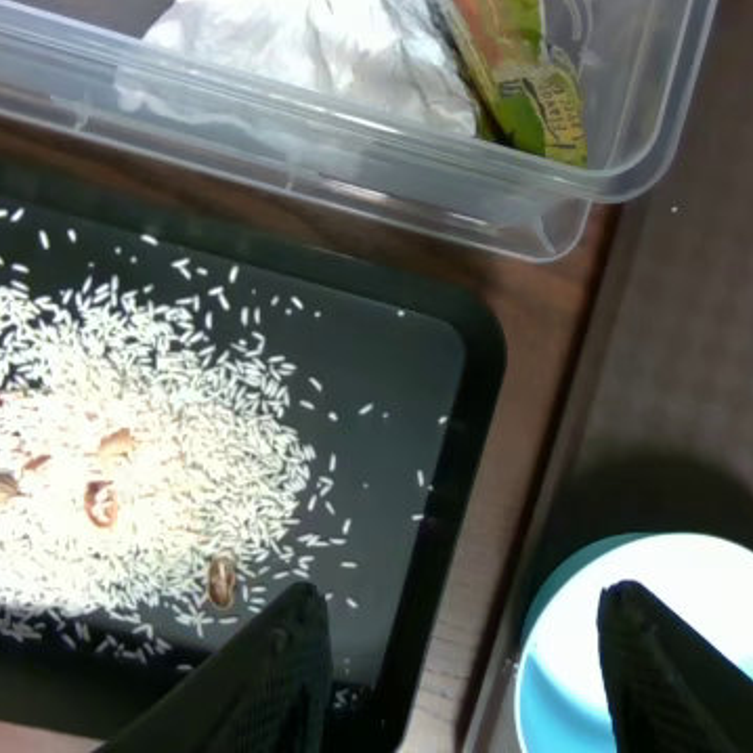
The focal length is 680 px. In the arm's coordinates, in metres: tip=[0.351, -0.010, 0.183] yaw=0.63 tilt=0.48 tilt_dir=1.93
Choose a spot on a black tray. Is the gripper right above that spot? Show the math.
Black tray: at (399, 347)
Spot straight below the gripper: (393, 459)
Error right in the image: about 0.003 m
Error up in the image: about 0.048 m
Image right, in the arm's axes = (cos(yaw), sin(yaw)) = (cos(0.63), sin(0.63)) = (0.808, 0.589)
Image up, in the arm's axes = (-sin(yaw), cos(yaw)) = (-0.589, 0.808)
Move = error right * image right + error up * image up = 0.003 * (0.808, 0.589) + 0.048 * (-0.589, 0.808) = (-0.026, 0.041) m
New position = tip + move = (0.351, -0.010) + (-0.026, 0.041) = (0.325, 0.031) m
Distance to move = sqrt((-0.026)^2 + 0.041^2) = 0.049 m
Lined up (within 0.02 m)? 0.049 >= 0.02, so no
